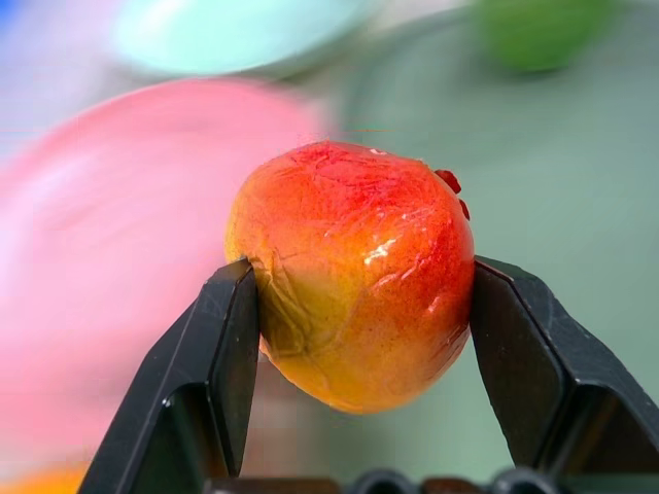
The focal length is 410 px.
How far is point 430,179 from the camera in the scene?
0.305 feet

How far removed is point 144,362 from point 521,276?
0.072 metres

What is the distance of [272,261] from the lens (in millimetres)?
90

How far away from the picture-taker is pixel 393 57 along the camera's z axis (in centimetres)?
24.2

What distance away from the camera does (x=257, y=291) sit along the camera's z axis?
0.311 ft

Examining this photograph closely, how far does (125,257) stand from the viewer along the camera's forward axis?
0.648ft

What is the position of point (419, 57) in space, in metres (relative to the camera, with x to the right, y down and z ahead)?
(0.053, -0.112, 0.237)

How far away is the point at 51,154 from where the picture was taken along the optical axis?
0.753ft

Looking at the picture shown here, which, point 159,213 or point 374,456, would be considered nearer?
point 374,456

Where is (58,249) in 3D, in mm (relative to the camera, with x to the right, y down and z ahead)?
(-139, 1, 208)

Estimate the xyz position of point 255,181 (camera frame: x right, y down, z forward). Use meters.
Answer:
(-0.018, -0.017, 0.103)

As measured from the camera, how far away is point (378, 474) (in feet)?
0.174

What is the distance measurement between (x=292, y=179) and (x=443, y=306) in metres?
0.045

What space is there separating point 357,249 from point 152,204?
0.544 feet

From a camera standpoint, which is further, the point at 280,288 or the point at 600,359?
the point at 280,288

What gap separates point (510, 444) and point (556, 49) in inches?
7.33

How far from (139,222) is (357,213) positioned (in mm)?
160

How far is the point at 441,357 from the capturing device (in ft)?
0.305

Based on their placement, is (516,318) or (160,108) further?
(160,108)

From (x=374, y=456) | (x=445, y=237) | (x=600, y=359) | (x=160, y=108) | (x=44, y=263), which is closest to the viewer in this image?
(x=600, y=359)

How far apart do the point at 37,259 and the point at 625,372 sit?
24.2 cm

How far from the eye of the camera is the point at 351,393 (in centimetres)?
9.2

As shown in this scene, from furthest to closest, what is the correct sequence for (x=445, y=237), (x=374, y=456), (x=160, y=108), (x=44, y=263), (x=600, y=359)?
(x=160, y=108) > (x=44, y=263) > (x=374, y=456) > (x=445, y=237) > (x=600, y=359)
